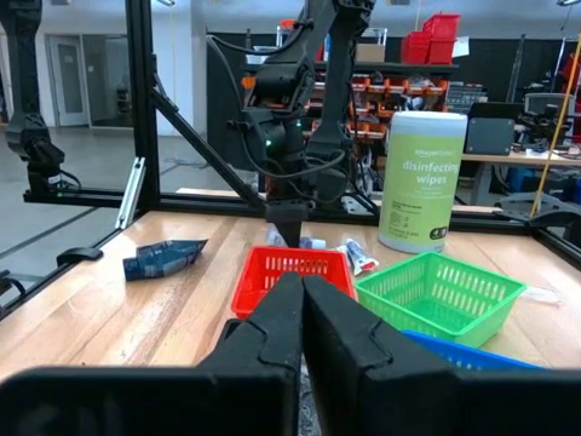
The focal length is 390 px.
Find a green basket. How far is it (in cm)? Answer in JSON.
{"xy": [439, 297], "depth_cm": 48.1}
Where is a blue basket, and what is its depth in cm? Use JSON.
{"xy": [469, 357], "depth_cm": 30.0}
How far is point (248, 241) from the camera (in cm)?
67.1
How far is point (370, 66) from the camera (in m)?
2.269
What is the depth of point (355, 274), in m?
0.556
